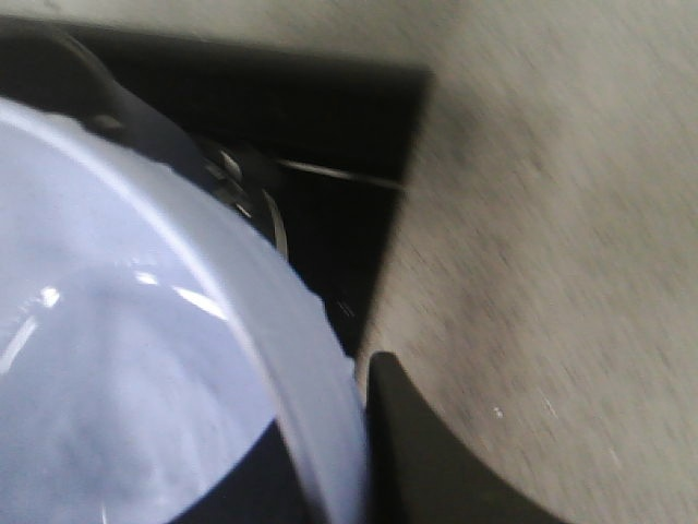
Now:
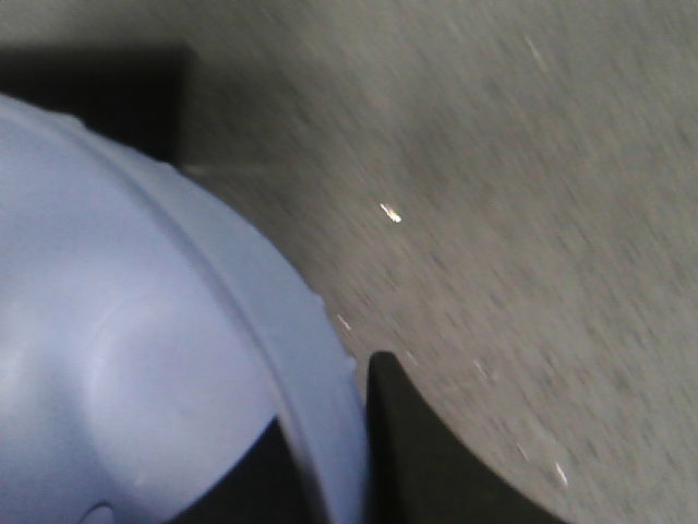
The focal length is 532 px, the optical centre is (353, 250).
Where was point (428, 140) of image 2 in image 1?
[667, 208]
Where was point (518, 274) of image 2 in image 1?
out of view
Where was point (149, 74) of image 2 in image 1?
[390, 93]
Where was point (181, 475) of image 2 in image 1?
hidden
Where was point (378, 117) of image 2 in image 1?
[615, 174]
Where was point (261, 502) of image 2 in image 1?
on the gripper
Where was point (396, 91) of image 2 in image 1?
[641, 150]
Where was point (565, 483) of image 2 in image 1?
out of view
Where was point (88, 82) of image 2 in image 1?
[333, 91]
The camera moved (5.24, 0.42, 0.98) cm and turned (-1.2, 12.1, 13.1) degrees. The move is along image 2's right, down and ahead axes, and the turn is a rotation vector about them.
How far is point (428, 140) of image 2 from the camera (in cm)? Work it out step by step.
Same point in image 1: (667, 208)
Lens distortion: small
Corrected for the turn = (667, 208) rotated by (1.2, -12.1, -13.1) degrees = (515, 149)
Disparity in x = 515 - 428 = 87 px
Pixels from centre = 515 - 353 = 162 px
Depth = (focal length * move right - pixels from centre * move ahead) / disparity = (532 * 5.24 - 162 * 0.98) / 87 = (2787.68 - 158.76) / 87 = 2628.92 / 87 = 30.2 cm
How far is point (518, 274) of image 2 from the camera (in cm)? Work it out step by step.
Same point in image 1: out of view, so can't triangulate
Depth ≈ 29.2 cm
